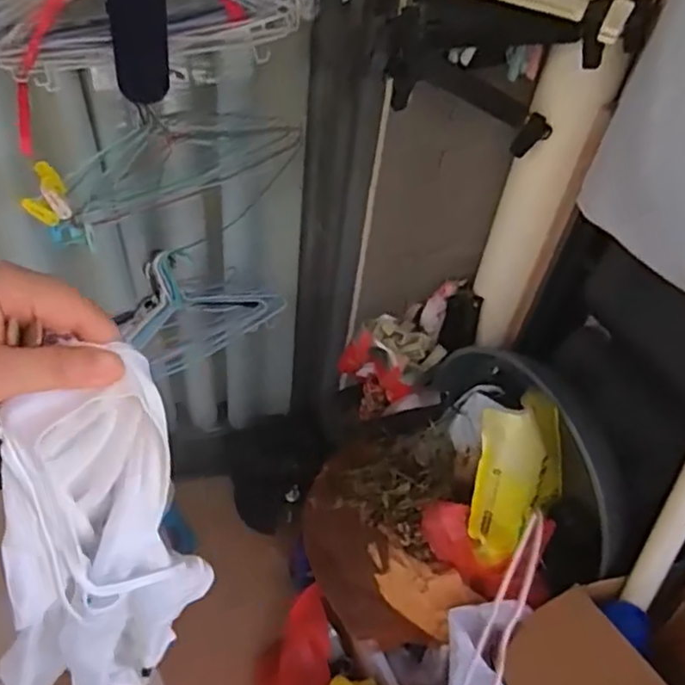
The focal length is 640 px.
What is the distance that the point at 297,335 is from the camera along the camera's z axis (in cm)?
145.1

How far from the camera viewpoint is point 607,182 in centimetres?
89.3

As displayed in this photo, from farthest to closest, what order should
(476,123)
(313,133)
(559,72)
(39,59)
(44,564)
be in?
(313,133)
(476,123)
(559,72)
(39,59)
(44,564)

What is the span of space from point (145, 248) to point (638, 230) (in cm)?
72.7

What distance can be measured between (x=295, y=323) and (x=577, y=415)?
0.651 m

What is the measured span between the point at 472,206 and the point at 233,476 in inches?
32.38

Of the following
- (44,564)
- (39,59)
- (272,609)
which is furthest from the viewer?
(272,609)

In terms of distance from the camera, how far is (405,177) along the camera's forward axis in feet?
3.738

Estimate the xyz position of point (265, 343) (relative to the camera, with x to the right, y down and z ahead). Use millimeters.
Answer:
(-182, 10, 1494)

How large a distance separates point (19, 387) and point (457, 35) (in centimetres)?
76.0

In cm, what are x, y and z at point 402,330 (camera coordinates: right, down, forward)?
(10.6, -1.5, 121.3)

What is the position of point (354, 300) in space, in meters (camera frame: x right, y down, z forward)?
(0.020, -0.074, 1.313)

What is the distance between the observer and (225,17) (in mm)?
914

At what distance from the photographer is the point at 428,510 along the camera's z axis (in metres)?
0.954

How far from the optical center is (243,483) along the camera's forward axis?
1517 millimetres

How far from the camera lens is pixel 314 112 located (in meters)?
1.186

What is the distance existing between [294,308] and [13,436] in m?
1.150

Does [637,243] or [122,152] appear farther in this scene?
[122,152]

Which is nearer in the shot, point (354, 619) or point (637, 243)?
point (637, 243)

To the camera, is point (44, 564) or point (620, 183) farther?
point (620, 183)

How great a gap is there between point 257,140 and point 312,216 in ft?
0.974

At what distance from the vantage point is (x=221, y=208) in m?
1.080

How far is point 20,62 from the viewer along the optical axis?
2.727ft
